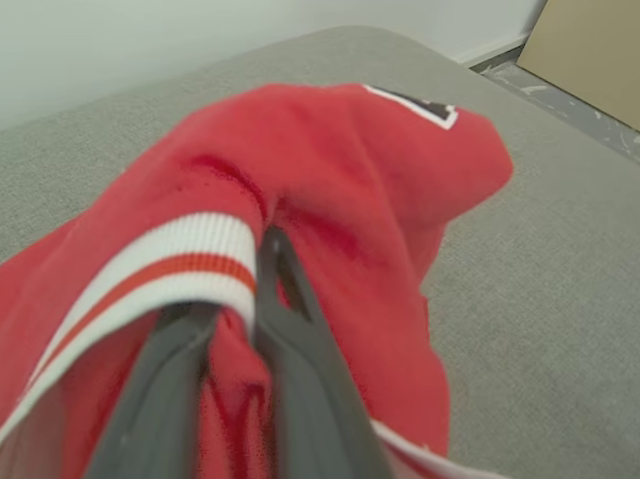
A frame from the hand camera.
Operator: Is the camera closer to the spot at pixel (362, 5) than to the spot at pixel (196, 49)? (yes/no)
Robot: no
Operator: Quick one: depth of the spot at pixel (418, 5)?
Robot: 92.6 centimetres
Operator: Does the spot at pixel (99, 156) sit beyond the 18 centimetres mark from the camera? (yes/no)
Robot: yes
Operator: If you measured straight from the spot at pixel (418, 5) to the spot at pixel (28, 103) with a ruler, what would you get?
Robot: 67.5 centimetres
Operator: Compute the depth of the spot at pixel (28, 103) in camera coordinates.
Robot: 50.9 centimetres
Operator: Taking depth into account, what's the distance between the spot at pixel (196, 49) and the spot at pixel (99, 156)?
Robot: 32.1 centimetres
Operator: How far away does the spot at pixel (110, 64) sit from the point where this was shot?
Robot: 55.6 centimetres
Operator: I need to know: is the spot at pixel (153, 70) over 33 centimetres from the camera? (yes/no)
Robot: yes
